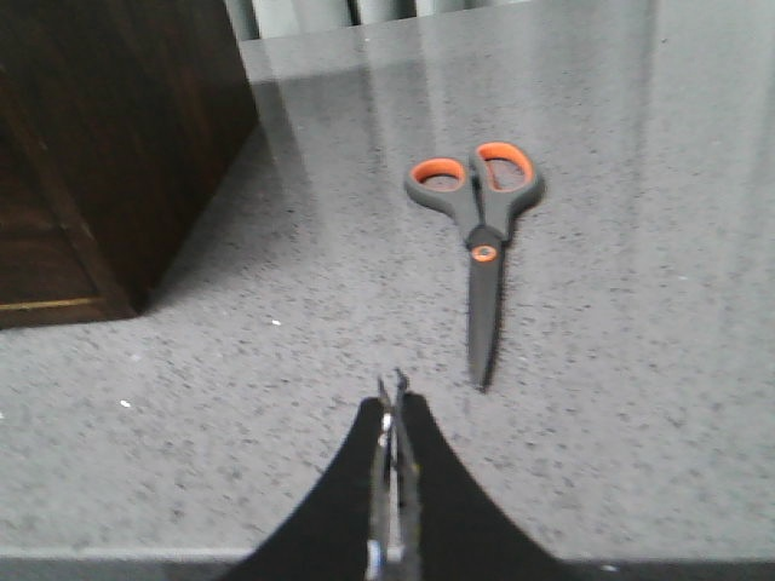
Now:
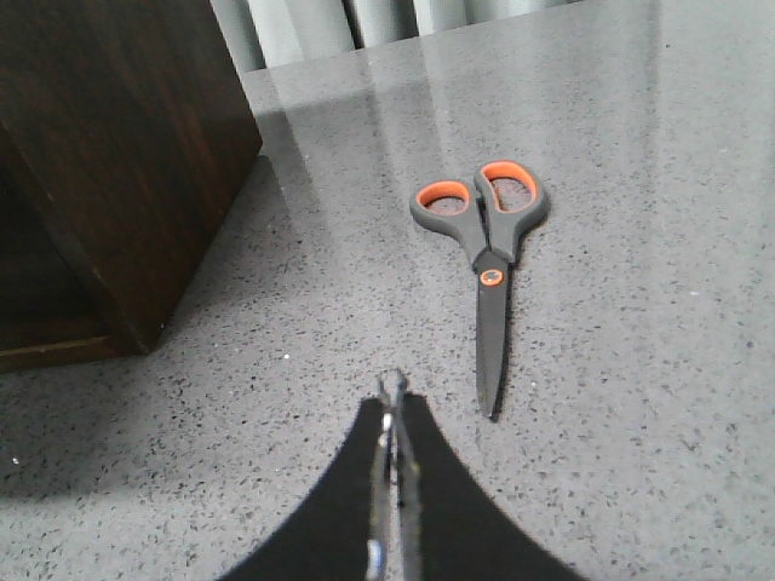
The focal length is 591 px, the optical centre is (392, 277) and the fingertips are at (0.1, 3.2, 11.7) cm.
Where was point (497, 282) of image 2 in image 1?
[489, 259]
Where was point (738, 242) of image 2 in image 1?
[727, 231]
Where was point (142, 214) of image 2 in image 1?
[134, 173]
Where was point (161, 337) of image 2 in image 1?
[149, 299]
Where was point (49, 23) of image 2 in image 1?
out of view
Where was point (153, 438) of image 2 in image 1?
[139, 397]
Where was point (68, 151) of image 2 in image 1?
[63, 101]
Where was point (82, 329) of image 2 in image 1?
[69, 287]
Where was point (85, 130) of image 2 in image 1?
[82, 80]
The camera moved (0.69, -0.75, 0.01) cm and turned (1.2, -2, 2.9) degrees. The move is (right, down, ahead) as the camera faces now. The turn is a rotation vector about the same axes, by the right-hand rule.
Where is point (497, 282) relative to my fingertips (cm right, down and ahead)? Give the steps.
Match in image 1: (489, 259)
Lens distortion: small
Corrected for the turn = (489, 259) rotated by (-1.2, 2, -2.9) degrees = (510, 266)
Parallax in y = 266 - 282 = -16 px
Pixels from centre = 266 - 277 = -11 px
Depth = (focal length * move down - pixels from centre * move ahead) / parallax = (591 * (-0.75) - (-11) * 0.01) / (-16) = (-443.25 - (-0.11)) / (-16) = -443.14 / (-16) = 27.7 cm
Right of the camera = (x - centre x) * depth / focal length = (497 - 392) * 27.7 / 591 = 4.9 cm
Down from the camera = (y - centre y) * depth / focal length = (282 - 277) * 27.7 / 591 = 0.2 cm
Offset = (right, down, depth) - fingertips = (4.9, 0.2, 27.7) - (0.1, 3.2, 11.7) = (4.8, -3.0, 16.0) cm
Between the fingers? no
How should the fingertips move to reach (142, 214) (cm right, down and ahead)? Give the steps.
Match in image 1: (134, 173)
Lens distortion: small
Corrected for the turn = (134, 173) rotated by (-1.2, 2, -2.9) degrees = (154, 200)
Parallax in y = 200 - 214 = -14 px
Pixels from centre = 200 - 277 = -77 px
Depth = (focal length * move down - pixels from centre * move ahead) / parallax = (591 * (-0.75) - (-77) * 0.01) / (-14) = (-443.25 - (-0.77)) / (-14) = -442.48 / (-14) = 31.6 cm
Right of the camera ≈ -13.2 cm
Down from the camera ≈ -3.3 cm
Offset = (right, down, depth) - fingertips = (-13.2, -3.3, 31.6) - (0.1, 3.2, 11.7) = (-13.3, -6.5, 19.9) cm
Between the fingers? no
